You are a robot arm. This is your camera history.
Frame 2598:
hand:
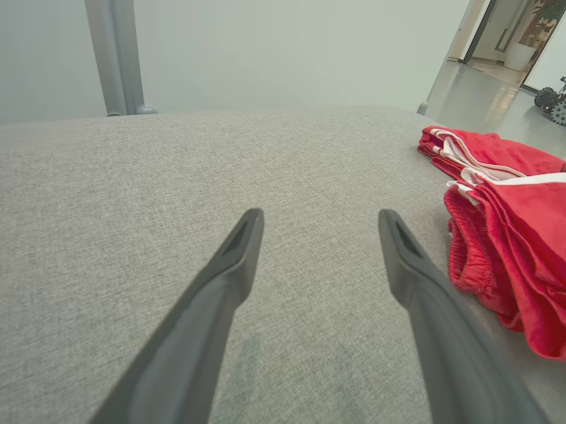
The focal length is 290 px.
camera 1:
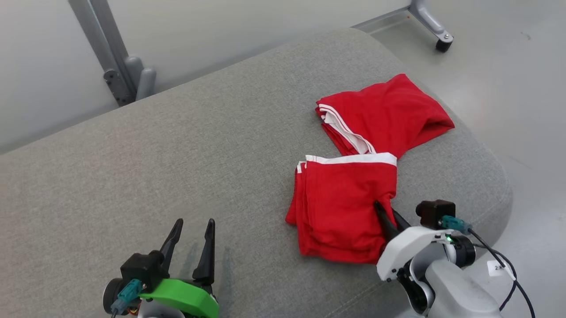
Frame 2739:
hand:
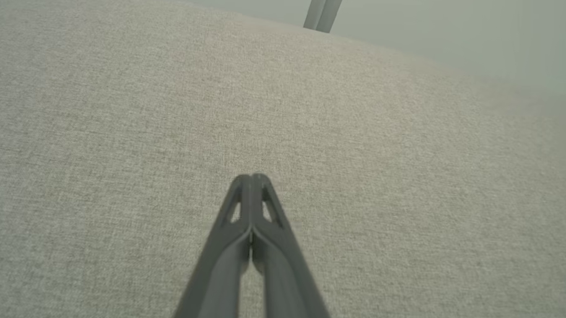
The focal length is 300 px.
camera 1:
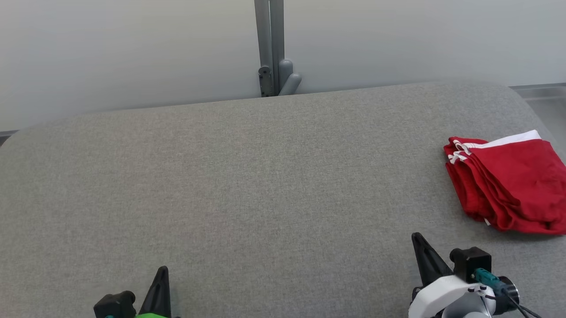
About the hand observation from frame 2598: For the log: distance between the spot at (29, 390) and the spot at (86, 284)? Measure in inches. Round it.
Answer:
2
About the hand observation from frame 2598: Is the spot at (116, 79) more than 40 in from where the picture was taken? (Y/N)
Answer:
N
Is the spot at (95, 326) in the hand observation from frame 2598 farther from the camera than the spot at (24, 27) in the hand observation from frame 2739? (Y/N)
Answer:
N
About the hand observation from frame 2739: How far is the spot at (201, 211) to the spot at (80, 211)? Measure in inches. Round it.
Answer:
2
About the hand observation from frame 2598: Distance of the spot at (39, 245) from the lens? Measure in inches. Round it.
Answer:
7
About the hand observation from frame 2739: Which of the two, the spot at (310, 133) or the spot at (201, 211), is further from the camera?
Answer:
spot at (310, 133)
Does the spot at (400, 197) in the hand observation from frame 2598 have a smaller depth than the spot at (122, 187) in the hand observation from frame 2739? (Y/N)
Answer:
N
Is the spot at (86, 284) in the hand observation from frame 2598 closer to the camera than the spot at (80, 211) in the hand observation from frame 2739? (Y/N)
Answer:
N
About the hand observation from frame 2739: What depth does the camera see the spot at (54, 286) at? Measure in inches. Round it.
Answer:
4
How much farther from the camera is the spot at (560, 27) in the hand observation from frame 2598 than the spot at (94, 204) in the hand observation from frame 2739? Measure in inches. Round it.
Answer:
94
